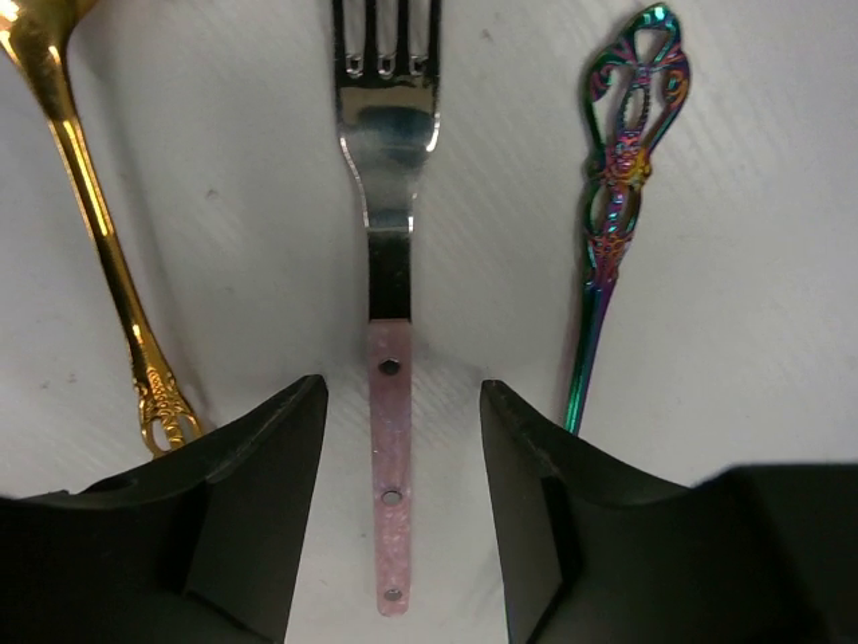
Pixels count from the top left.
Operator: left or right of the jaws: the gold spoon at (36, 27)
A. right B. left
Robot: B.
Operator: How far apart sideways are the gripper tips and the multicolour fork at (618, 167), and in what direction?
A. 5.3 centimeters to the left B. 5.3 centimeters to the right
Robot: B.
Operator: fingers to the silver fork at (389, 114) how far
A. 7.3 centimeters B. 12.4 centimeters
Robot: A.
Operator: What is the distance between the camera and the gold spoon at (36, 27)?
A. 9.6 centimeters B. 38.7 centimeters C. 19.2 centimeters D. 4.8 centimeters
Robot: A.
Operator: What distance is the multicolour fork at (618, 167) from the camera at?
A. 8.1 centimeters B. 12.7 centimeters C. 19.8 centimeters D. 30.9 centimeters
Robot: B.
